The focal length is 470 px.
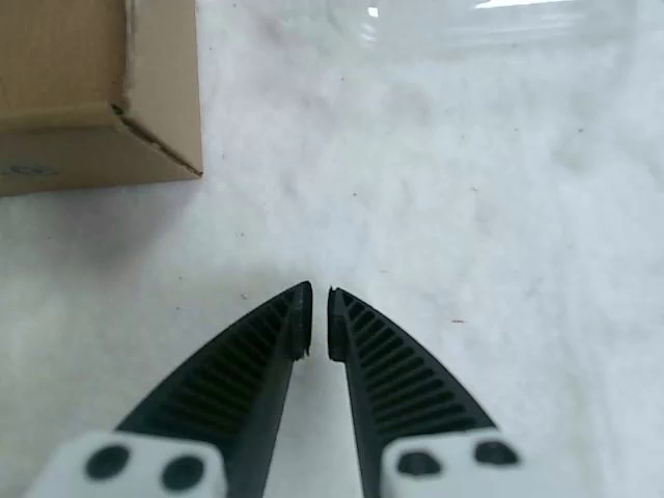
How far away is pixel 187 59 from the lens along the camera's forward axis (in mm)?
166

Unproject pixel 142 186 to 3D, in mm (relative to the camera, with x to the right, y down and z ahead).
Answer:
(-73, -24, 175)

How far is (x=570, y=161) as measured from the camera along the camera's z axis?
0.175m

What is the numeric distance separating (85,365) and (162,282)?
1.53 inches

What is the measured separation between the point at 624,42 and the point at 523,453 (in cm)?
16.9

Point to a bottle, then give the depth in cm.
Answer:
(489, 21), 17.7 cm

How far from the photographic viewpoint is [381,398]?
0.097 meters

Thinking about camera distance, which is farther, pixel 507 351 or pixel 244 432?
pixel 507 351

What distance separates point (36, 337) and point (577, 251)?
0.198m

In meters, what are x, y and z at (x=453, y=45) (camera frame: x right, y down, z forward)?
(0.043, -0.078, 0.179)

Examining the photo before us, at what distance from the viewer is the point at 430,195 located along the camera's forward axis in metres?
0.175

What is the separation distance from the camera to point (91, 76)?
0.135 metres

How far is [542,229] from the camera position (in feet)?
0.569

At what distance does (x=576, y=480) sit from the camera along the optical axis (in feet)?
0.531

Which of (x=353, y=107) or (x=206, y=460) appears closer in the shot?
(x=206, y=460)

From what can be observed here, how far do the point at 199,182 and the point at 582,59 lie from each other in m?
0.152

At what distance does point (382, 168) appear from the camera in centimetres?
17.6
